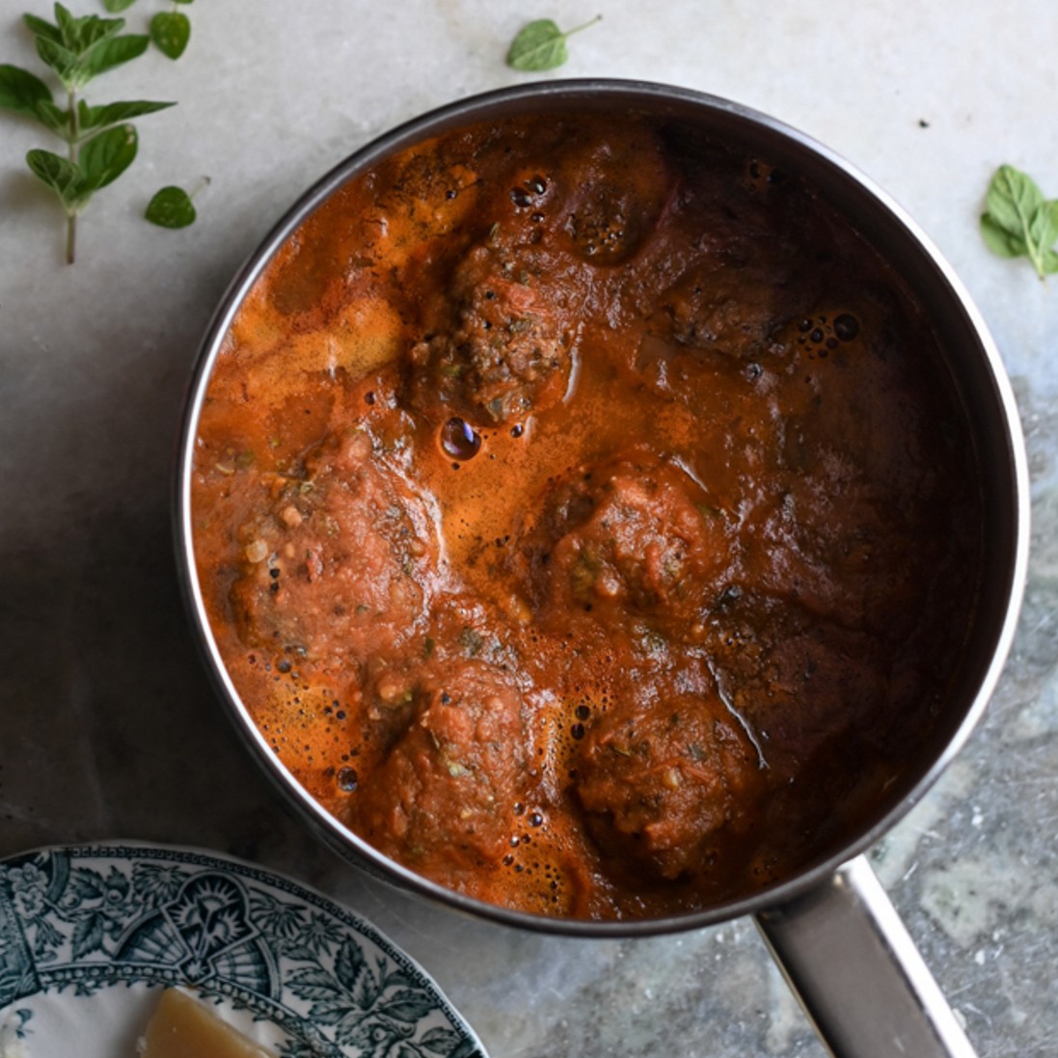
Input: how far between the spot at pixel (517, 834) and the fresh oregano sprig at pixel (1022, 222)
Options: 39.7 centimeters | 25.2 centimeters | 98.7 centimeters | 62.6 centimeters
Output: 25.2 centimeters
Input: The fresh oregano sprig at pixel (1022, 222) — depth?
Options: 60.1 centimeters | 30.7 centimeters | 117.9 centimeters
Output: 60.1 centimeters
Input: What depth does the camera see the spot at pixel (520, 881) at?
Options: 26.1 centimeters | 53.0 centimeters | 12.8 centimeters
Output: 53.0 centimeters
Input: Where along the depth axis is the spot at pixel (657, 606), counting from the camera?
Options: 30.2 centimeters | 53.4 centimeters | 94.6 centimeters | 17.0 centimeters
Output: 53.4 centimeters
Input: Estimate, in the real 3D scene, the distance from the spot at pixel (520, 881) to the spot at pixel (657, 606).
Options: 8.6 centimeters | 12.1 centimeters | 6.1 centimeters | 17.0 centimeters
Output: 8.6 centimeters
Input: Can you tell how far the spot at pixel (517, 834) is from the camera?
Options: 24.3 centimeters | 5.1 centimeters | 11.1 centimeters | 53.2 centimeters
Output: 53.2 centimeters
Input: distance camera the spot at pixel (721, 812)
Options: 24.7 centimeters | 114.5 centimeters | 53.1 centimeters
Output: 53.1 centimeters
